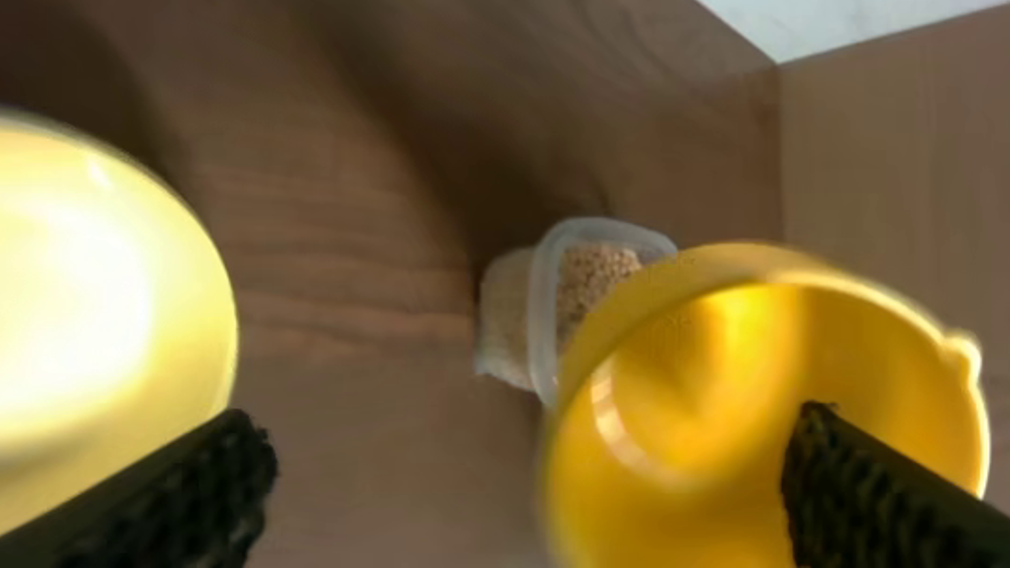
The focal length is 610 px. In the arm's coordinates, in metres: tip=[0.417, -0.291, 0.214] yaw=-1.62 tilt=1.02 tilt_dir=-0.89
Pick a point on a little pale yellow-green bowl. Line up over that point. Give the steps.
Little pale yellow-green bowl: pixel (83, 304)
Going straight down, the gripper lands at: (139, 376)
Error right in the image ~ -0.016 m
Error up in the image ~ 0.023 m
Image right, in the arm's axes = (cos(yaw), sin(yaw)) = (cos(-1.62), sin(-1.62)) = (-0.049, -0.999)
Image up, in the arm's axes = (-sin(yaw), cos(yaw)) = (0.999, -0.049)
Move = error right * image right + error up * image up = -0.016 * (-0.049, -0.999) + 0.023 * (0.999, -0.049) = (0.024, 0.015) m
New position = tip + move = (0.417, -0.291) + (0.024, 0.015) = (0.441, -0.276) m
Distance to move = sqrt(0.024**2 + 0.015**2) = 0.028 m
Lined up before moving (within 0.02 m)? 0.028 >= 0.02, so no
